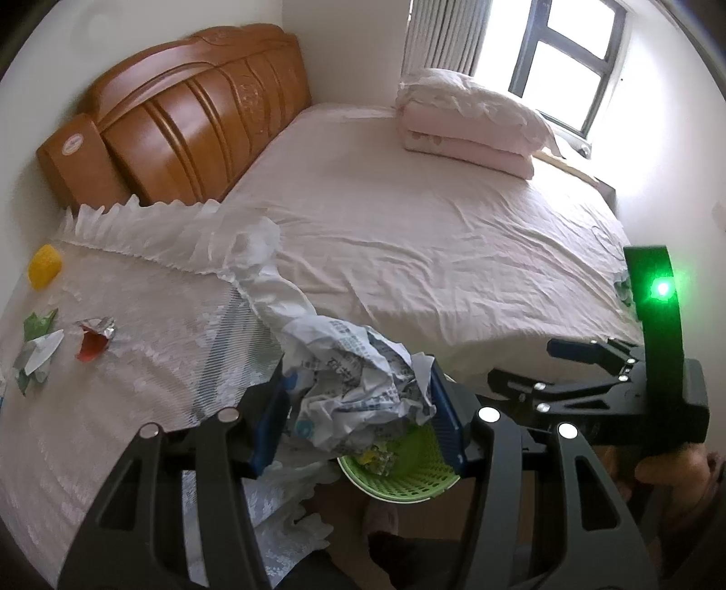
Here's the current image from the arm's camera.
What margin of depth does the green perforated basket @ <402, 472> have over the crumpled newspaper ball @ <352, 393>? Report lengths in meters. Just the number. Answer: 0.513
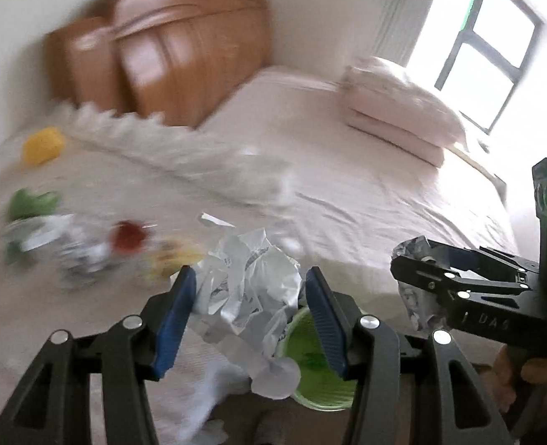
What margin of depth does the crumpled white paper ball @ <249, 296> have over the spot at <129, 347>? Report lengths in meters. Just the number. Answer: 0.055
